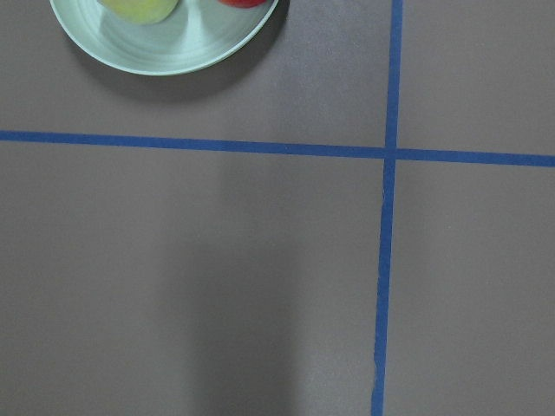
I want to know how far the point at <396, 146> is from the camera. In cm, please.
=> 35.9 cm.
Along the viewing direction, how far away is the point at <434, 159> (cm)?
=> 35.6 cm.
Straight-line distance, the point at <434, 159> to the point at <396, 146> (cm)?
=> 3.5 cm.
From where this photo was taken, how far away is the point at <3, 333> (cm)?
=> 37.2 cm.
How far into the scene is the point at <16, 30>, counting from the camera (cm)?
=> 39.6 cm.
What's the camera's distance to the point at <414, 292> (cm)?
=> 34.8 cm.
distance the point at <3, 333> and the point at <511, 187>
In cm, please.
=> 48.0 cm.
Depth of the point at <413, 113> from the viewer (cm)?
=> 36.0 cm.
